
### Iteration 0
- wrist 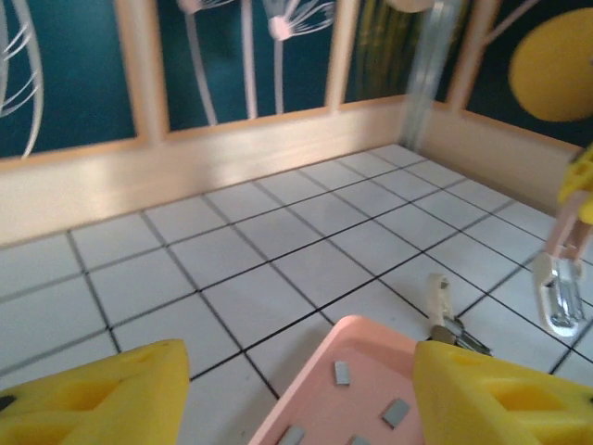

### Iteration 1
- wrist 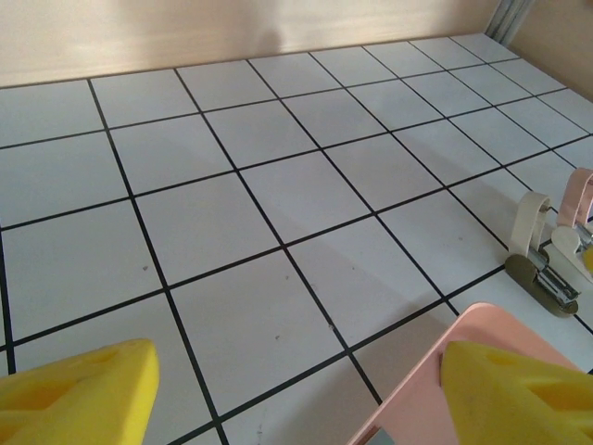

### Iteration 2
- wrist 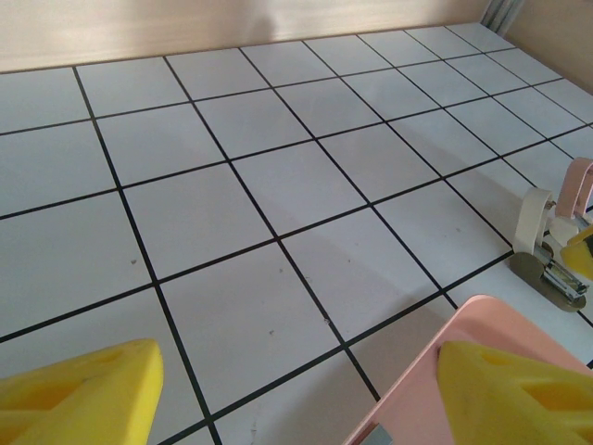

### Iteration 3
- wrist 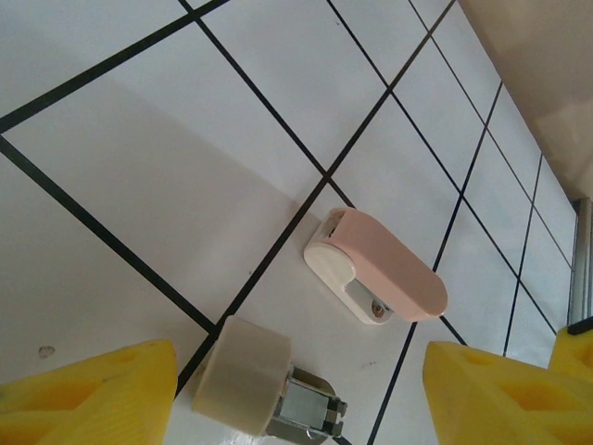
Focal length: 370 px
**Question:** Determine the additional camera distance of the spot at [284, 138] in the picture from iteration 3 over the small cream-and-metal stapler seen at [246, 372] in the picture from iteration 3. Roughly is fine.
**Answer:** 112 mm

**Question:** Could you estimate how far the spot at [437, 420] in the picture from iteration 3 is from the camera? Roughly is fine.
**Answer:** 87 mm

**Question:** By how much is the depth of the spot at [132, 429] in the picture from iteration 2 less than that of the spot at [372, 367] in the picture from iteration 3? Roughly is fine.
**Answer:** 111 mm

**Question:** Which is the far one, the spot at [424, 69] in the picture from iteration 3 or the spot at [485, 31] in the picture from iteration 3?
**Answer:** the spot at [485, 31] in the picture from iteration 3

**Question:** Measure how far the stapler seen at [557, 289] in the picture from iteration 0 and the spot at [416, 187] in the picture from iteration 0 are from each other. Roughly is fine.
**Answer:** 427 mm

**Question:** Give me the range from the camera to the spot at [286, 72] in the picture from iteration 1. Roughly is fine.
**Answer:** 495 mm

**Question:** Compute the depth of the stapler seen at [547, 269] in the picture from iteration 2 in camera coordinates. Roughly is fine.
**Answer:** 303 mm

